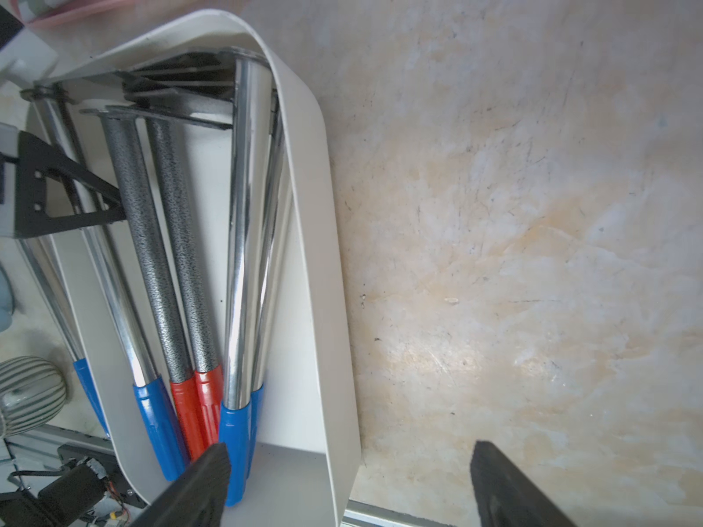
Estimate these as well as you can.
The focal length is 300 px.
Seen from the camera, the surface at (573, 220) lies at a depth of 19.0 centimeters.
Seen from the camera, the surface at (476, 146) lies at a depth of 20.3 centimeters.
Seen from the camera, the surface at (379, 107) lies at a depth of 22.1 centimeters.
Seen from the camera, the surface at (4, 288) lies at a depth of 44.2 centimeters.
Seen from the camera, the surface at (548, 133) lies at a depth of 18.7 centimeters.
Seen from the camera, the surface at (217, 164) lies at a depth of 27.6 centimeters.
